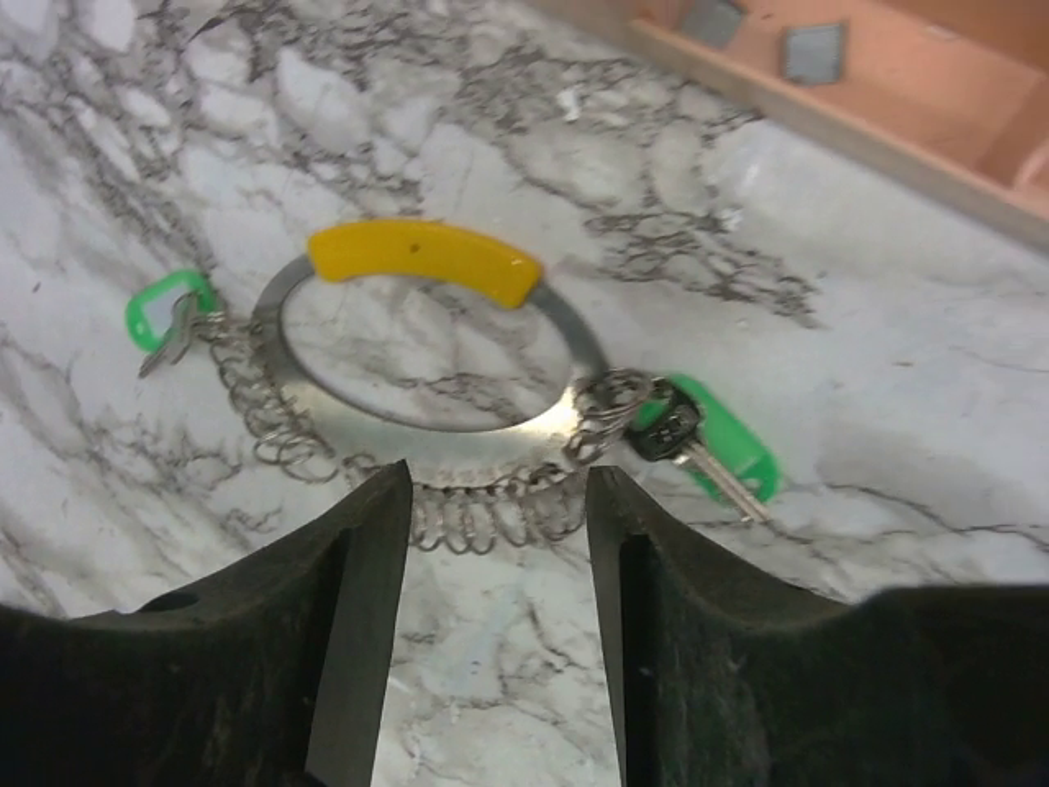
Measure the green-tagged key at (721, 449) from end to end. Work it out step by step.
Actual size ≈ 4.5 cm
Endpoints: (645, 405), (778, 483)
Size in the image = √((778 - 645)² + (483 - 405)²) = 154 px
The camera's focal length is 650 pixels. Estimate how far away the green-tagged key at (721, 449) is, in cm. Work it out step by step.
Depth = focal length · actual size / size in the image = 650 · 4.5 / 154 = 19.0 cm
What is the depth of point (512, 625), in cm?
23.4
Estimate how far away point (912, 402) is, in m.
0.172
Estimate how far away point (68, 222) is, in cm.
25.6
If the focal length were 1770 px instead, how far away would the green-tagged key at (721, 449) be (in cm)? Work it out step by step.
Depth = focal length · actual size / size in the image = 1770 · 4.5 / 154 = 51.7 cm
